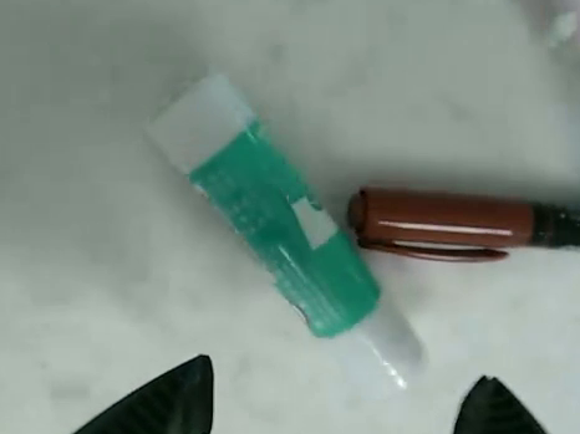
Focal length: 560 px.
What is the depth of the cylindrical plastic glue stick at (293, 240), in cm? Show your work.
Real span: about 2.2 cm
Opposite edges: (265, 264), (326, 214)
Span in pixels = sqrt((326 - 265)^2 + (264 - 214)^2) = 79 px
Distance = focal length * real span / span in pixels = 560 * 2.2 / 79 = 15.6 cm
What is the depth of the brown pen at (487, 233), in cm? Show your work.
Real span: about 1.9 cm
Opposite edges: (485, 259), (490, 197)
Span in pixels = sqrt((490 - 485)^2 + (259 - 197)^2) = 62 px
Distance = focal length * real span / span in pixels = 560 * 1.9 / 62 = 17.2 cm
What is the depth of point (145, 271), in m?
0.16
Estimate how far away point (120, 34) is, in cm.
13.6
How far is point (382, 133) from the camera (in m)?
0.15
